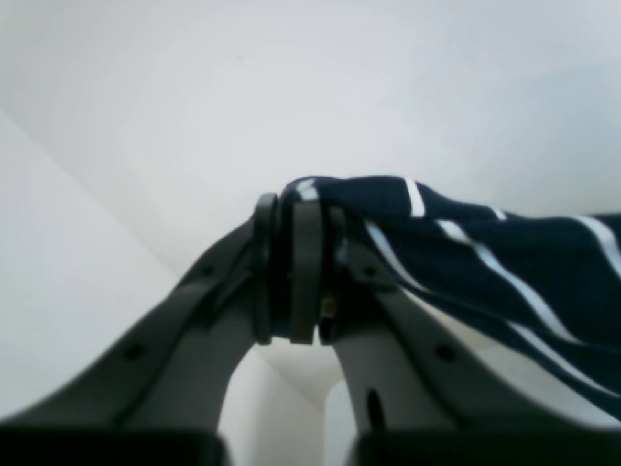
the depth at the spot at pixel <37, 197> (cm)? Tell me briefly.
About 54.9cm.

Length of the straight line joining the spot at pixel <306, 163> and the spot at pixel <225, 153> (cm)? Tell me briefly.
roughly 13.3cm

Tell me which of the spot at pixel <225, 153> and the spot at pixel <506, 59> is more distant from the lens. Tell me briefly.
The spot at pixel <225, 153> is farther.

quick q: the spot at pixel <306, 163> under 20cm from the cam?
No

